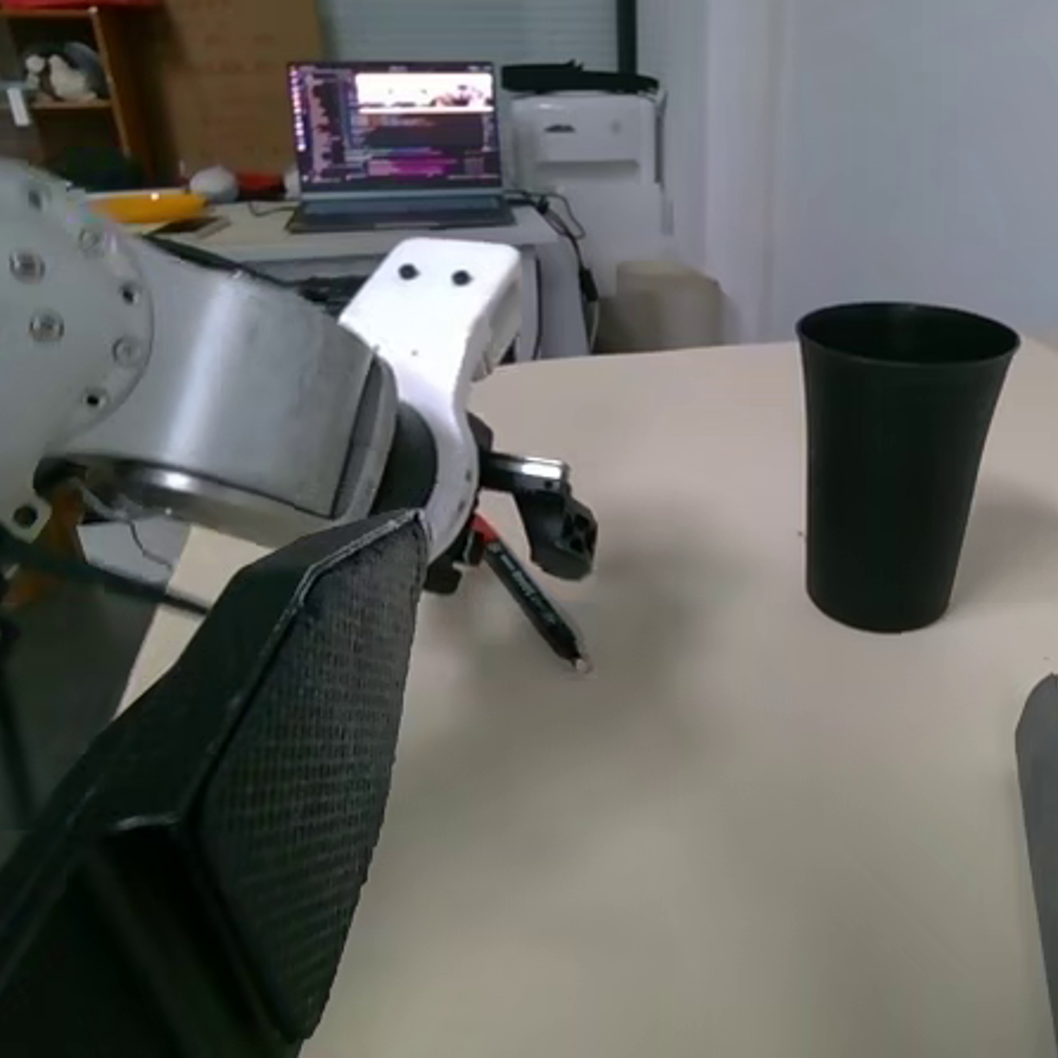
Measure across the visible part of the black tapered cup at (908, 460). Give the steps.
Actual span ≈ 12.9 cm
Edges: (908, 304), (908, 629)
Span in pixels = 629 − 304 = 325 px
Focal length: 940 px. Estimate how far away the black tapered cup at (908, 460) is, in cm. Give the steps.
Distance from the camera = focal length × actual span / span in pixels = 940 × 12.9 / 325 = 37.3 cm
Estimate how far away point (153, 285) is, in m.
0.19
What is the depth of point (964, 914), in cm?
24.4
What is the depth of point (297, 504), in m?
0.20
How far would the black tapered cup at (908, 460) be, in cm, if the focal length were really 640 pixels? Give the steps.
Distance from the camera = focal length × actual span / span in pixels = 640 × 12.9 / 325 = 25.4 cm
